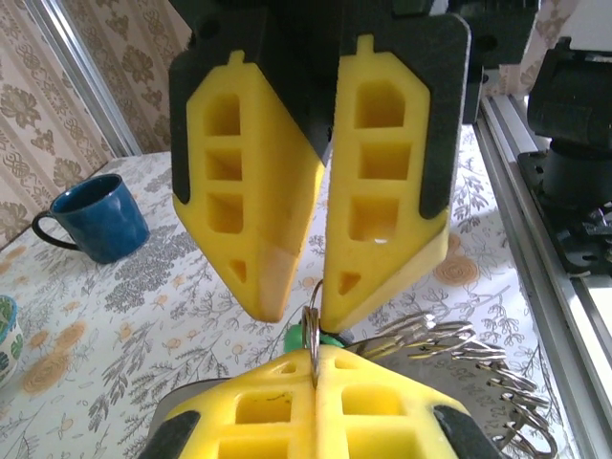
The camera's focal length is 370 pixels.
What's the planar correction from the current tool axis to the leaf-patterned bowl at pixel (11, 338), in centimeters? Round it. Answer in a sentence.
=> In the gripper frame, pointing the fingers straight at the leaf-patterned bowl at pixel (11, 338) calls for a shift of 27 cm left and 16 cm down.
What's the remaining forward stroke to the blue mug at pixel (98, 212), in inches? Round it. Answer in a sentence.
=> Ignoring sideways offset, the blue mug at pixel (98, 212) is ahead of the fingertips along the gripper's axis by 13 in.
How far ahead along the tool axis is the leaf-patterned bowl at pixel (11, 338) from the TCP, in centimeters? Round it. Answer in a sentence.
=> Ignoring sideways offset, the leaf-patterned bowl at pixel (11, 338) is ahead of the fingertips along the gripper's axis by 19 cm.
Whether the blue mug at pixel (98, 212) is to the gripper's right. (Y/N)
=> N
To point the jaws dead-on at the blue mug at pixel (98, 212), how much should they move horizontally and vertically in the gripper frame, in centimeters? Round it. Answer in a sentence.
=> In the gripper frame, pointing the fingers straight at the blue mug at pixel (98, 212) calls for a shift of 25 cm left and 10 cm down.
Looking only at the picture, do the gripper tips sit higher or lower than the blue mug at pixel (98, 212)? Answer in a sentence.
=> In the picture, the gripper tips appear lower than the blue mug at pixel (98, 212).
